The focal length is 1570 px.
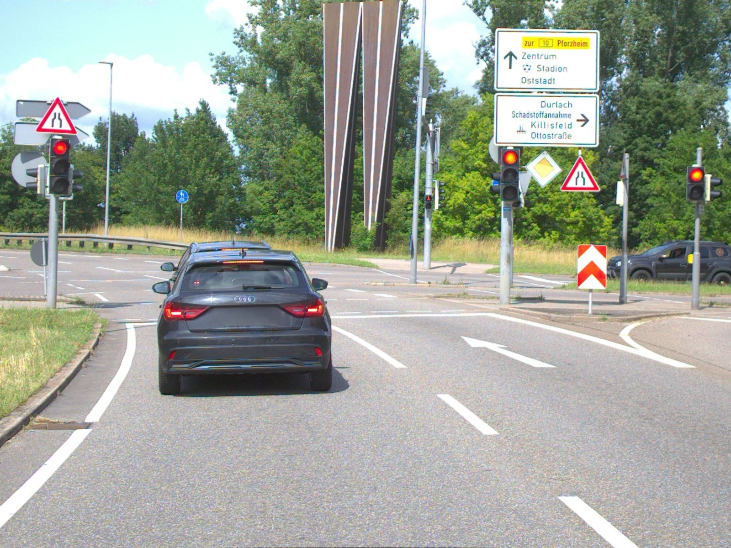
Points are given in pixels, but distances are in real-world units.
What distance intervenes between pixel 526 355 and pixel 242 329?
5.99m

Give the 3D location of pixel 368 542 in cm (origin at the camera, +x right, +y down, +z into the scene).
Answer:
(1, 136, 799)

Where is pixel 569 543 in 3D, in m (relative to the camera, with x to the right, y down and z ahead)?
(1.03, 1.36, 7.96)

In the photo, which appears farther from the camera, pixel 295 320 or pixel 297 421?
pixel 295 320

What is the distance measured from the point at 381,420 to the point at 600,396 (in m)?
2.93

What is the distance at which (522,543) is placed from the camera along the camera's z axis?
7946mm

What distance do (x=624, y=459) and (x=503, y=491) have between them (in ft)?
6.24

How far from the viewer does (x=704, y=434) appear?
1252 centimetres

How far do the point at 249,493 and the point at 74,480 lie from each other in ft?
4.13

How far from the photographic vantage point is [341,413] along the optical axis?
1385 centimetres

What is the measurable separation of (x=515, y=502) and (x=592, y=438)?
10.7 ft

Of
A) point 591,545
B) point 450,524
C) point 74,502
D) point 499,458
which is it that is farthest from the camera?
point 499,458

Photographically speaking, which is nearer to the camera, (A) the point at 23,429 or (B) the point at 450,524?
(B) the point at 450,524

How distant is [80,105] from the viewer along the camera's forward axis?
31.1 metres

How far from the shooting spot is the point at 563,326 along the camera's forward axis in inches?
1000

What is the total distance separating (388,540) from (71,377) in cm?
918

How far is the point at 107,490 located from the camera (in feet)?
31.8

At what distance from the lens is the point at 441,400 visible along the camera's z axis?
14.8 metres

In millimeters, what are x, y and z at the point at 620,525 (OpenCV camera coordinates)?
(1384, 1358, 8513)

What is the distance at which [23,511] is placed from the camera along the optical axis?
8.89 metres

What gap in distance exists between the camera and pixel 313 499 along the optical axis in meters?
9.23

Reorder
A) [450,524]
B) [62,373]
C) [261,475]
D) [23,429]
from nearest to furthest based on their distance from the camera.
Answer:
[450,524] → [261,475] → [23,429] → [62,373]

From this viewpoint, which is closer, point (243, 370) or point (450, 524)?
point (450, 524)
